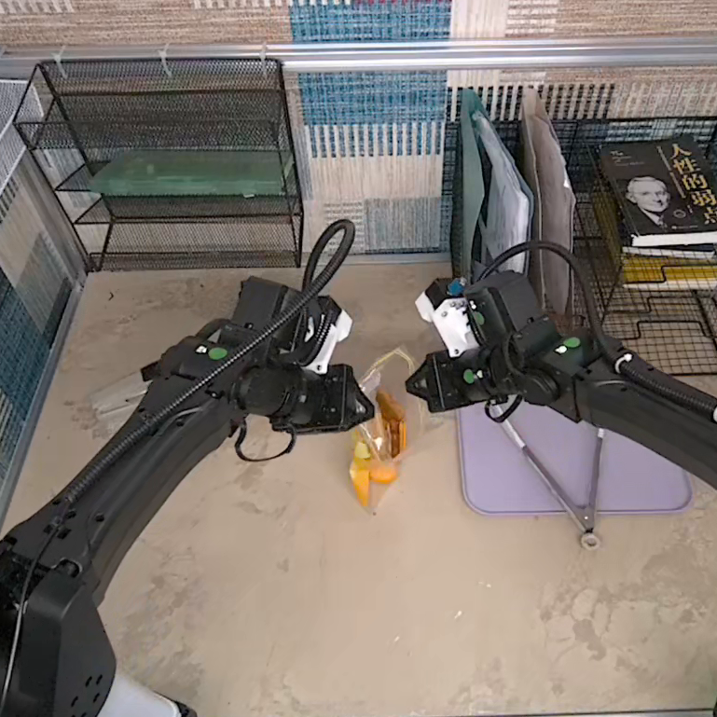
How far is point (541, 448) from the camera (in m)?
0.993
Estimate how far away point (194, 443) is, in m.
0.542
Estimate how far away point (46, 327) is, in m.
1.165
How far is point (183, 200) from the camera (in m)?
1.174
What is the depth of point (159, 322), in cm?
115.4
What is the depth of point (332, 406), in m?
0.721
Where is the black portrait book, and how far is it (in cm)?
(667, 194), 99.6 cm
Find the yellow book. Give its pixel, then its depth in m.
(661, 268), 0.923 m
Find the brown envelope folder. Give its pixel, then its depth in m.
(549, 218), 1.024 m
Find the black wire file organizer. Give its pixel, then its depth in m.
(698, 222), 0.954 m
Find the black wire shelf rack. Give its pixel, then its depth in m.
(158, 164), 0.988 m
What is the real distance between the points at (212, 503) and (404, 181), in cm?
58.1
